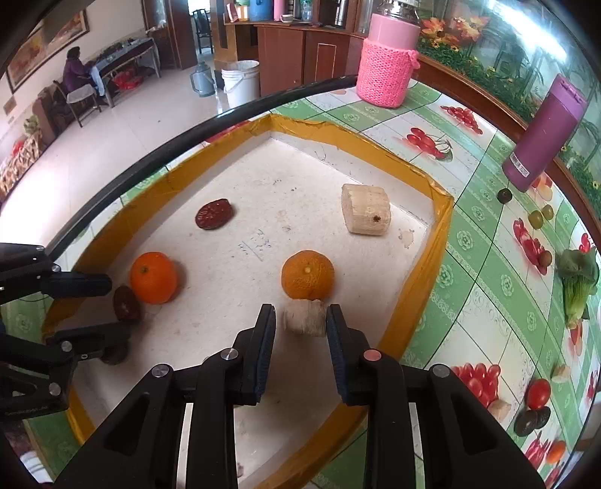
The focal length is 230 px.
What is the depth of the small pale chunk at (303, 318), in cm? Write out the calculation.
Actual size ≈ 1.9 cm
Edge pixels: (303, 334), (304, 299)
Apparent size = √((304 - 303)² + (334 - 299)²) = 35 px
Distance = focal length × actual size / apparent size = 230 × 1.9 / 35 = 12.5 cm
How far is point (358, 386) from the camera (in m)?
0.066
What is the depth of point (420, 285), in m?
0.116
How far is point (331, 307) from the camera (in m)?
0.116
